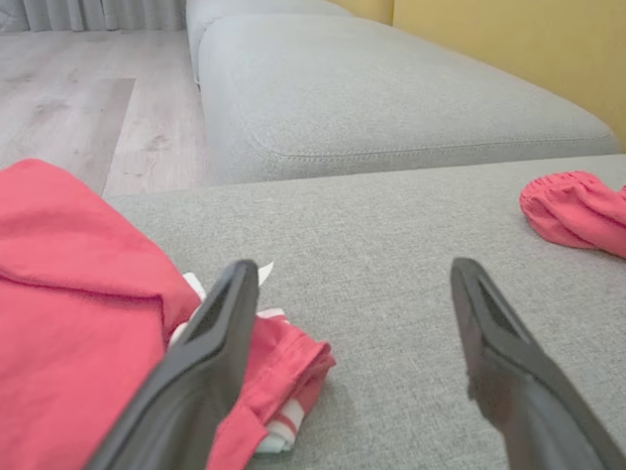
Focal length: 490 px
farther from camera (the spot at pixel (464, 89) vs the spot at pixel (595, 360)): The spot at pixel (464, 89).
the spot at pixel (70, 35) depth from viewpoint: 119.3 inches.
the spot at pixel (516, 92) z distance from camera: 28.2 inches.
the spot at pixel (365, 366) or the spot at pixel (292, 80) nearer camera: The spot at pixel (365, 366).
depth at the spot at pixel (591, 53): 29.8 inches.
